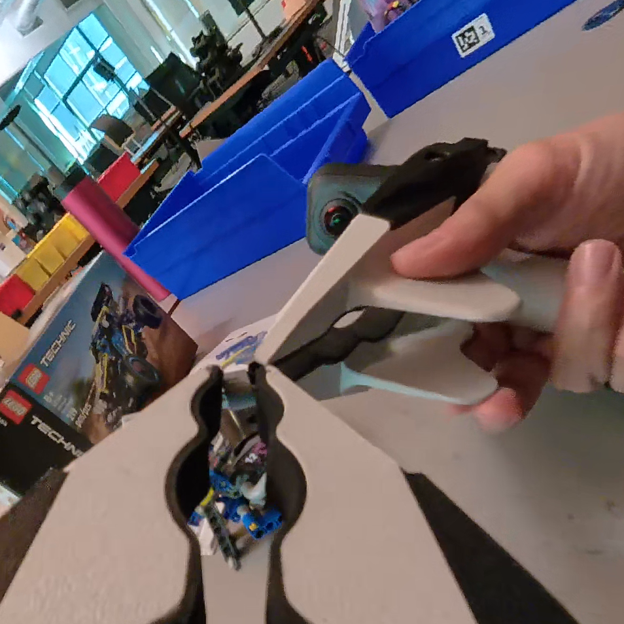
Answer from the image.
Question: Between point 7,601 and point 519,412, what's closest to the camera? Tell me briefly.
Answer: Going with point 7,601.

Question: What distance separates point 91,562 from the camera in m? Answer in a sentence.
Answer: Its depth is about 0.068 metres.

Question: From the viewpoint of this shot, is point 343,25 under 0.9 metres away? Return a boolean.
Answer: false

Question: Is point 176,78 nearer than 6 metres to the camera or not? Return a boolean.
Answer: true

Question: Quick check: how far is point 7,601 from point 343,25 in m? Tell me briefly.
Answer: About 1.402 metres apart.

Question: Is point 285,176 nearer to the point the photo was taken from than point 399,399? Return a boolean.
Answer: false

Question: Please give distance of point 399,399 from point 519,412. (in m) Answer in a sentence.
Answer: That's roughly 0.144 metres.

